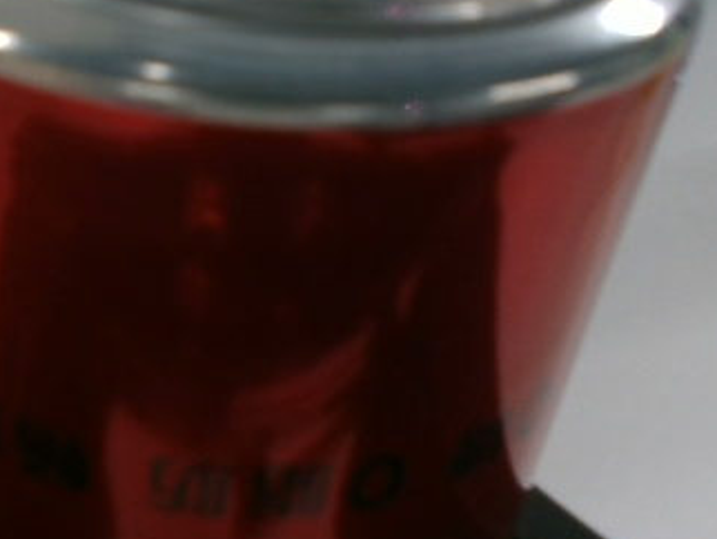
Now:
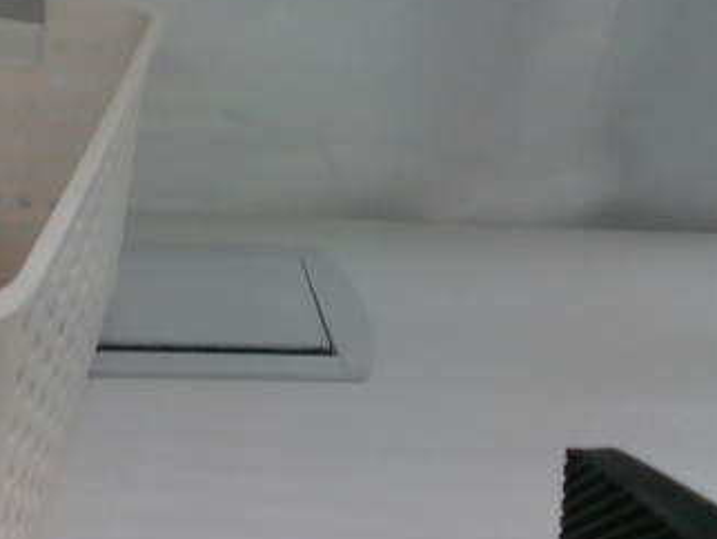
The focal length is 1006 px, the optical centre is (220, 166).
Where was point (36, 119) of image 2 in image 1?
out of view
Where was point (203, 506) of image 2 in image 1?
out of view
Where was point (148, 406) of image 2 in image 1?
out of view
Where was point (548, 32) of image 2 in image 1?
out of view
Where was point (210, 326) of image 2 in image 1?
out of view
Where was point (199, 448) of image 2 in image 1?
out of view
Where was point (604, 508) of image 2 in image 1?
on the gripper
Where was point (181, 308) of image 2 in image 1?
out of view
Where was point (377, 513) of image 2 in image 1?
out of view
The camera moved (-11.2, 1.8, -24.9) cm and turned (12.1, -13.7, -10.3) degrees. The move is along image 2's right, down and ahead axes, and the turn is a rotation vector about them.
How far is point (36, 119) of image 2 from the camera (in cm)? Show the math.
In image 1: out of view, so can't triangulate
Depth by eye ≈ 46.4 cm
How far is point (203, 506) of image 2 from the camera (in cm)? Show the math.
In image 1: out of view, so can't triangulate
Depth by eye ≈ 36.6 cm
